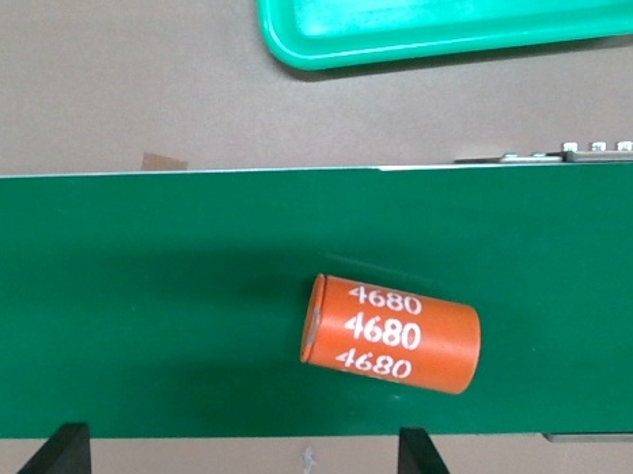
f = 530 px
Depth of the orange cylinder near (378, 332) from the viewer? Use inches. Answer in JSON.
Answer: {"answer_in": 9}
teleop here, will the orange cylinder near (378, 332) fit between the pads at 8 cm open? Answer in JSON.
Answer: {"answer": true}
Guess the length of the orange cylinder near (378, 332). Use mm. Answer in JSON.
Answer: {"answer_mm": 82}
